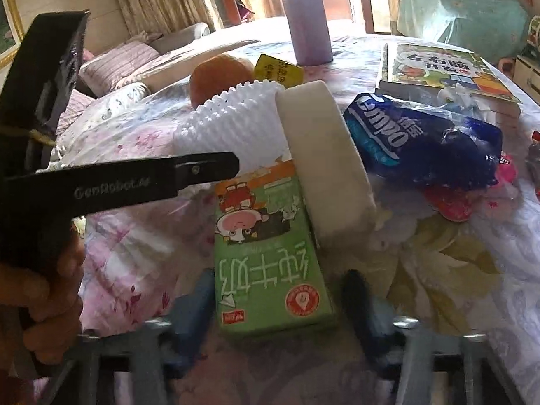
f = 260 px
The real-world width of the green milk carton located at (270, 282) is close to 43 mm.
Seen from the camera, the green milk carton located at (270, 282) lies at a depth of 97 mm.
